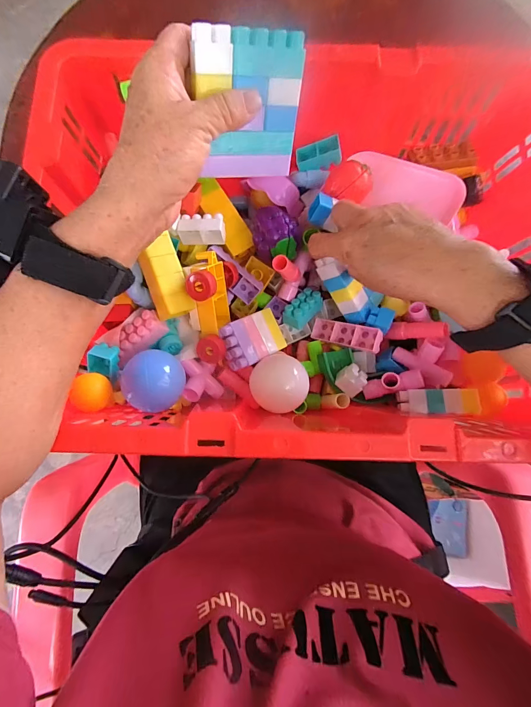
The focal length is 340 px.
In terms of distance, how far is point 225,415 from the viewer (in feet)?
0.783

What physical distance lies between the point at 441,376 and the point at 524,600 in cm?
23.1

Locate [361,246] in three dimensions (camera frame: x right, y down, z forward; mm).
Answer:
(73, -86, 273)

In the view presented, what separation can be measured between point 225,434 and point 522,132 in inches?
15.78

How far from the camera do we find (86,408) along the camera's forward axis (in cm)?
28.6

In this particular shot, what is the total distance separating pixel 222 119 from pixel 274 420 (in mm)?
263

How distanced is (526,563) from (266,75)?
1.583 feet

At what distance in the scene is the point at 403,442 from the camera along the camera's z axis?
0.795 ft

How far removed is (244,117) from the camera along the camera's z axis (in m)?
0.213

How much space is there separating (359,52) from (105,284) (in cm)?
30.7

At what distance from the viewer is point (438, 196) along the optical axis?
34.4 cm

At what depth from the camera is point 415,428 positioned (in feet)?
0.805

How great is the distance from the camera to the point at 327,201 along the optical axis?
0.333 metres

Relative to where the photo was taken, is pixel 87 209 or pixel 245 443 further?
pixel 245 443

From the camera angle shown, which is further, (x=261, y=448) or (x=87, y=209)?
(x=261, y=448)

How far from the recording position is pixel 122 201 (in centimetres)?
18.4

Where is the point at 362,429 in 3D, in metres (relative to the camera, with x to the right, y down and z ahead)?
(0.093, 0.075, 0.346)

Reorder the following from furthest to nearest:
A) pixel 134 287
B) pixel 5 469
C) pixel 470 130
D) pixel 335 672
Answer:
pixel 470 130 → pixel 134 287 → pixel 335 672 → pixel 5 469

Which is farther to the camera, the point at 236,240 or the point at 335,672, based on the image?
the point at 236,240

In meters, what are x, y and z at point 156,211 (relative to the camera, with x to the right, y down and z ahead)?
(-0.068, -0.087, 0.197)

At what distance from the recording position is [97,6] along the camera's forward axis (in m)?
0.457

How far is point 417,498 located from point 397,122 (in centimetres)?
43.5

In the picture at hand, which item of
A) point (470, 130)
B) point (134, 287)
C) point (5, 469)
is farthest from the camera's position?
point (470, 130)
